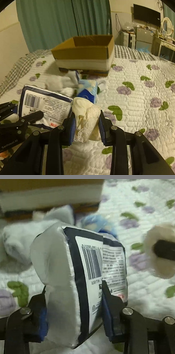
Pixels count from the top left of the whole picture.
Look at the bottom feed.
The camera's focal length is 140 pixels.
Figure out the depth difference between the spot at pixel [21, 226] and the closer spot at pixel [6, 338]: The spot at pixel [21, 226] sits 14.5 centimeters further back.
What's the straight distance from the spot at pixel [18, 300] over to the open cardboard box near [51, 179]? Around 20.5 centimeters.
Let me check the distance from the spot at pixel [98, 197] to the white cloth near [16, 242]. I'd say 19.3 centimeters.
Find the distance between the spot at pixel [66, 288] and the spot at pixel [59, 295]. Looks like 0.6 centimeters.
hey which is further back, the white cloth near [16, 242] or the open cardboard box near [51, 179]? Probably the open cardboard box.
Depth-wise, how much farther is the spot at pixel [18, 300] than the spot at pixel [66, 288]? By about 9.9 centimeters.
